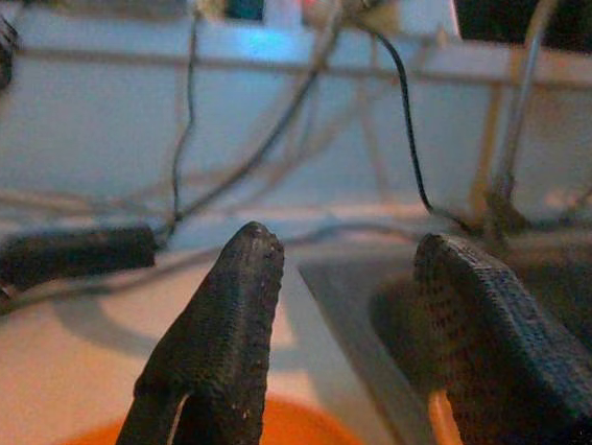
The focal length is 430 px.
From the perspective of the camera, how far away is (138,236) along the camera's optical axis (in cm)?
42.3

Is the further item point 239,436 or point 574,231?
point 574,231

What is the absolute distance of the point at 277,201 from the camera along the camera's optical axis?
49.6cm

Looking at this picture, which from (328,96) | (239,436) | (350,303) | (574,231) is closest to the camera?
(239,436)

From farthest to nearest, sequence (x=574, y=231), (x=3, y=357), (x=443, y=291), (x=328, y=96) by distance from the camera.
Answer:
(x=574, y=231) > (x=328, y=96) > (x=3, y=357) > (x=443, y=291)

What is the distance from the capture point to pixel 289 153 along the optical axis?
47.7cm

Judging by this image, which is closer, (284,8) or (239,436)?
(239,436)

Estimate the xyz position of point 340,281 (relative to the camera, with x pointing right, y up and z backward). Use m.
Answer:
(0.045, -0.059, -0.416)

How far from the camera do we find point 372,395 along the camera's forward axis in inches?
10.56

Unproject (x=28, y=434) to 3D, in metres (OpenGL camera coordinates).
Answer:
(-0.145, -0.115, -0.234)

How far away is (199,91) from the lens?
427 mm

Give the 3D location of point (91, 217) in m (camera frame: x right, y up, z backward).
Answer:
(-0.213, 0.005, -0.445)

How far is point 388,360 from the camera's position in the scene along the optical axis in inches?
11.83

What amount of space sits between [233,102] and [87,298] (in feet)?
0.761

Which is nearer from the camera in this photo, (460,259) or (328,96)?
(460,259)

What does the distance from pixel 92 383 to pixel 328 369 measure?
0.153m

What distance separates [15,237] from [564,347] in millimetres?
470

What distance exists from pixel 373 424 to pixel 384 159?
0.335 meters

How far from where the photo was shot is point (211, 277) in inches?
3.13

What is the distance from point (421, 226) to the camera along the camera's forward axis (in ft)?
1.736

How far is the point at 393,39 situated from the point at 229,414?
454 mm

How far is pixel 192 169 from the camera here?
0.452m

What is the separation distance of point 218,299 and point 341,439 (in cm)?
17.7
